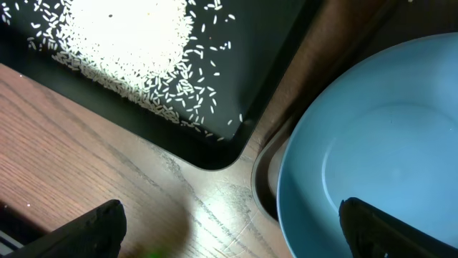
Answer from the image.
| fingertip plane to the black tray near x=266, y=31 | 0.13 metres |
| Image-frame vertical shift to point the fingers at the black tray near x=266, y=31 | Up |
| the black tray near x=266, y=31 offset from gripper (L/R) | Right by 0.03 metres |
